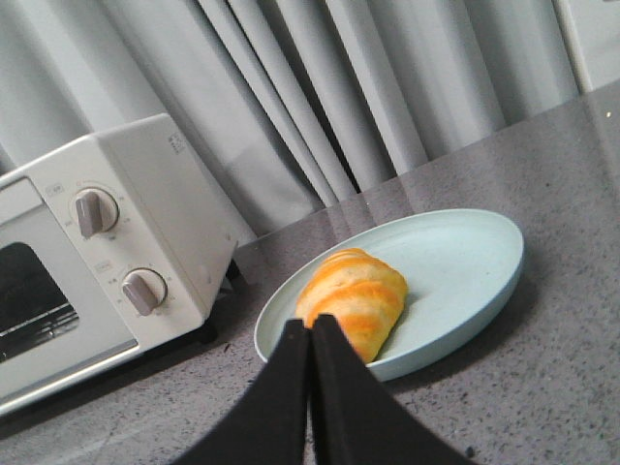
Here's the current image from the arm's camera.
Where along the depth axis is the surface at (539, 433), counting from the camera?
200 mm
Where along the depth axis is the bread seen at (354, 303), counting from the camera?
300 mm
Where along the depth axis is the pale blue plate seen at (465, 263), counting from the camera?
350 mm
Where along the depth axis is the surface at (599, 252), counting from the camera?
295 mm
Where along the depth axis is the surface at (165, 445), counting from the camera?
320 mm
Where along the depth axis is the surface at (381, 397), counting from the camera?
77 mm
Is the surface at (269, 54) out past 820 mm from the camera? Yes or no?
no
